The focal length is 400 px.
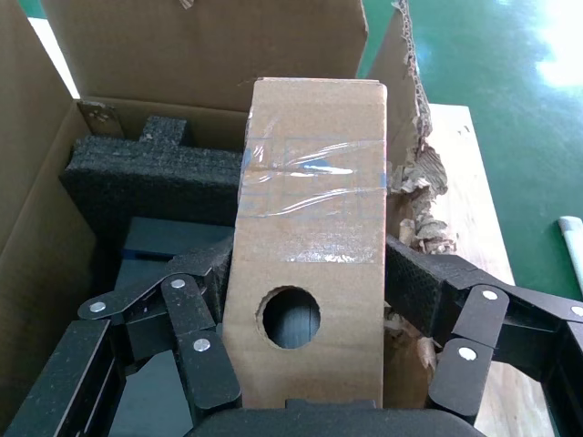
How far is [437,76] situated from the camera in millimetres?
1485

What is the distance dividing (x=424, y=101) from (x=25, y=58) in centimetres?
31.5

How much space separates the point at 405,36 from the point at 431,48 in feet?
4.794

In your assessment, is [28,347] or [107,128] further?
[107,128]

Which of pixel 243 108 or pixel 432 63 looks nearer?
pixel 243 108

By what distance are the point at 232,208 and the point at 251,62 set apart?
0.141 meters

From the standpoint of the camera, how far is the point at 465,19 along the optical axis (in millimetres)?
1658

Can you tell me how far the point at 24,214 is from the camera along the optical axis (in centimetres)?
33.3

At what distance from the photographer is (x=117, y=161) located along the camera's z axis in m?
0.377

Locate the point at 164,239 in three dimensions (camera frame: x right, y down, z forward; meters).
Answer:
(-0.136, 0.023, 0.422)

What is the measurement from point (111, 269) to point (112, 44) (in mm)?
292

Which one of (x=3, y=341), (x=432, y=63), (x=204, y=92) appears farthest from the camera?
(x=432, y=63)

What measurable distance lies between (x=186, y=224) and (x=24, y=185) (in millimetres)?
155

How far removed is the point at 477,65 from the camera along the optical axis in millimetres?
1526

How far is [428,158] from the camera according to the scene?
0.237 m

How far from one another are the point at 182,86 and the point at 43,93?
0.402 feet

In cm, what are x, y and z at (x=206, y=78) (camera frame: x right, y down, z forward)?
(-8.2, -13.5, 38.2)

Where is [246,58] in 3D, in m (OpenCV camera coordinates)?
(-0.041, -0.146, 0.362)

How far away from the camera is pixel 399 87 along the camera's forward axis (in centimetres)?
27.8

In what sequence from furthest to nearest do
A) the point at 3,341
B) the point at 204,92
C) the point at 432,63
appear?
the point at 432,63 → the point at 204,92 → the point at 3,341

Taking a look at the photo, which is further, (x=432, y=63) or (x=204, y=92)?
(x=432, y=63)

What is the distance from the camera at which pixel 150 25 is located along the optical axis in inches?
13.20

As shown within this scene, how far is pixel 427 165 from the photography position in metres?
0.238
